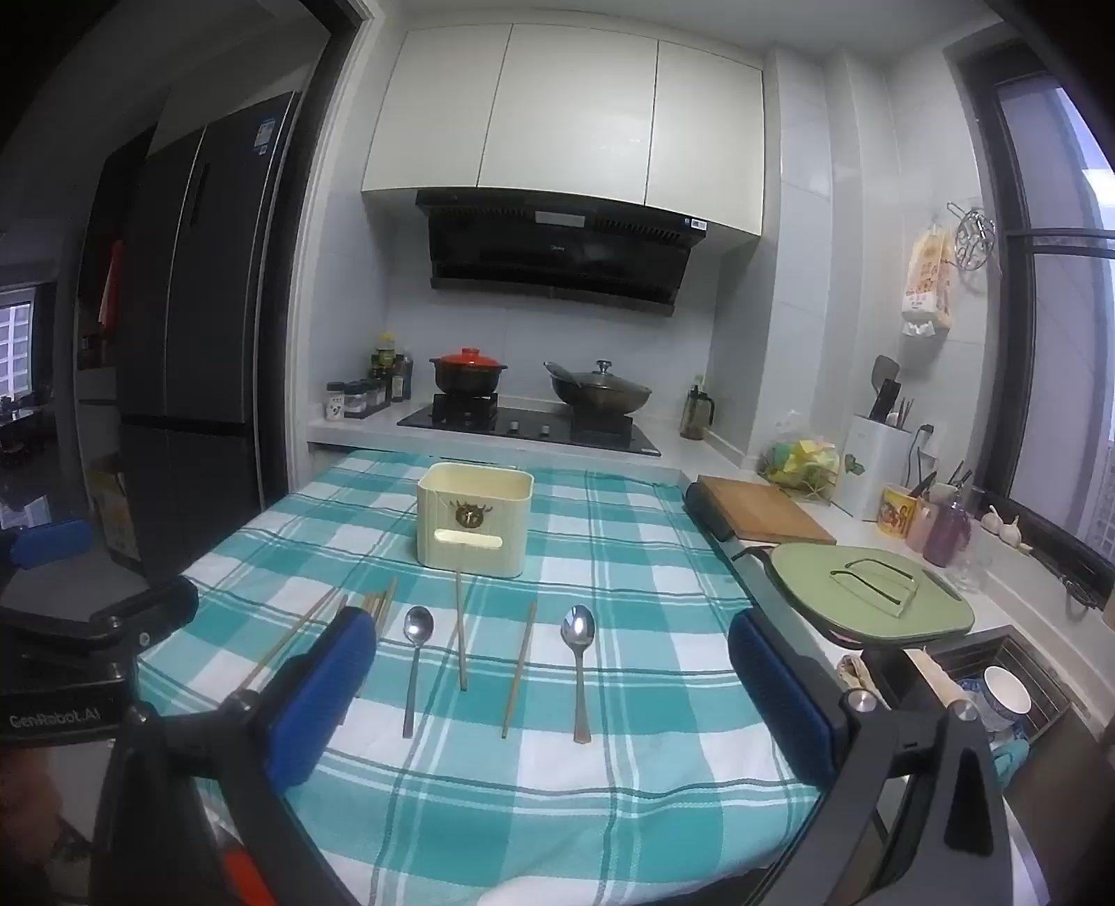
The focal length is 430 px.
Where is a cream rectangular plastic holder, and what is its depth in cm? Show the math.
Pixel: (474, 511)
Edge pixels: (418, 512), (526, 525)
Span in pixels = sqrt((526 - 418)^2 + (525 - 512)^2) = 109 px
Actual span: about 15.0 cm
Distance = focal length * actual span / span in pixels = 430 * 15.0 / 109 = 59.2 cm
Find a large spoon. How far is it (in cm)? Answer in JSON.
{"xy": [578, 627], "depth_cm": 48.7}
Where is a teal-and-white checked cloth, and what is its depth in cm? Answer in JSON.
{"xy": [679, 794], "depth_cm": 28.0}
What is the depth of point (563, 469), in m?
1.08
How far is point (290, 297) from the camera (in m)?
0.87
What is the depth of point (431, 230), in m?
1.20
